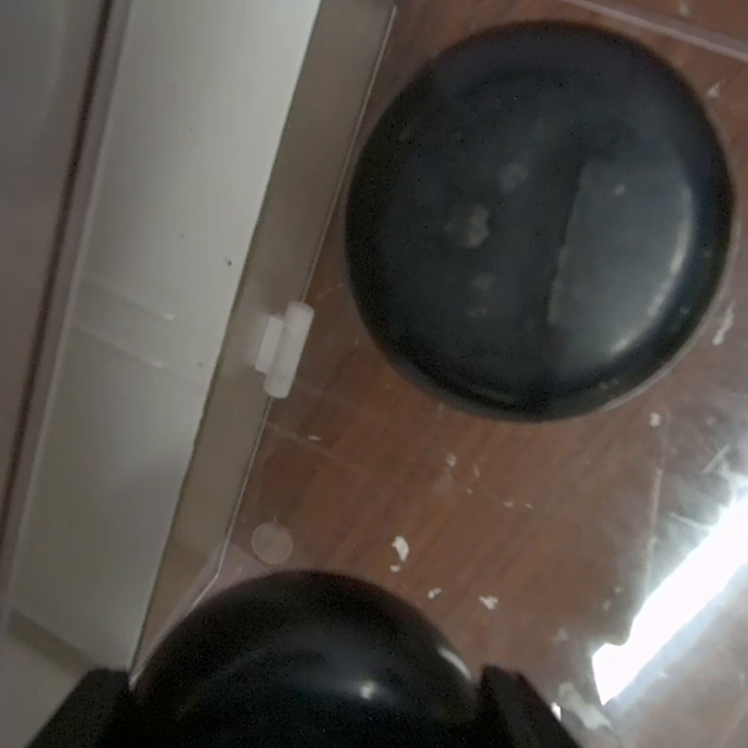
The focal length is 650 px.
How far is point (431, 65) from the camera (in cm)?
8.6
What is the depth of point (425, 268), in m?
0.09
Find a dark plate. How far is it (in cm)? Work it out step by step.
Pixel: (544, 193)
Edges: (346, 220), (732, 220)
Span in the image = 732 - 346 = 386 px
Actual span ≈ 4.7 cm
Distance = focal length * actual span / span in the image = 650 * 4.7 / 386 = 7.9 cm
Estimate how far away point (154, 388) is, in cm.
12.6
